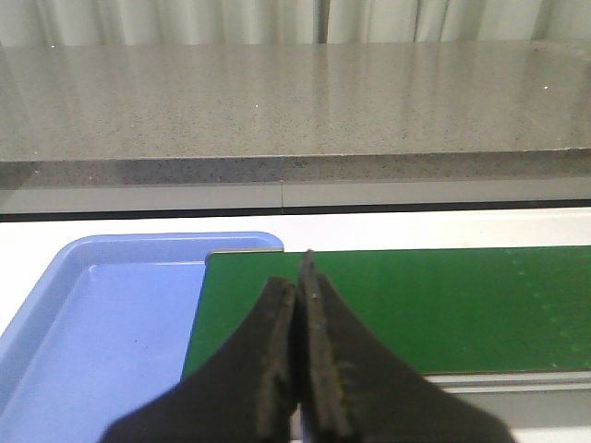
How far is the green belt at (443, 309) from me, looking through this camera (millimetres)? 390 mm
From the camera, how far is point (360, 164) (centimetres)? 60.1 cm
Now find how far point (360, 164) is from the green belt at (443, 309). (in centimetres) 25.7 cm
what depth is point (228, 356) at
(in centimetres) 7.5 cm
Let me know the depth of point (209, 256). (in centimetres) 45.8 cm
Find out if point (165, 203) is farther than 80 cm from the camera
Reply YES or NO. NO
